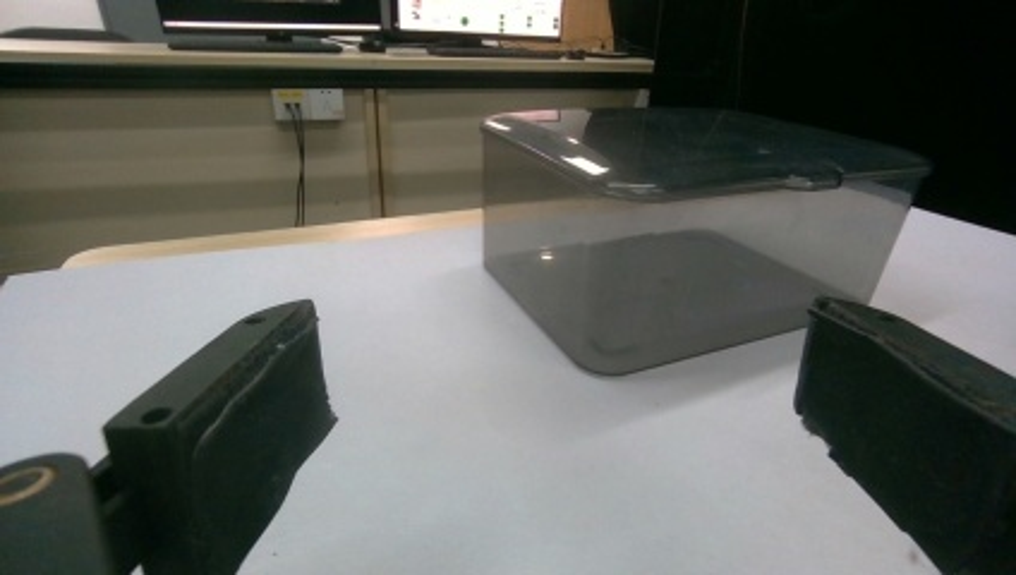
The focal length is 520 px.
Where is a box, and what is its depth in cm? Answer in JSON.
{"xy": [698, 228], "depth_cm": 24.1}
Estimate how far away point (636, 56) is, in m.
1.906
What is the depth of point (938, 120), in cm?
110.1
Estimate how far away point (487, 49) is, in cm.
171.9
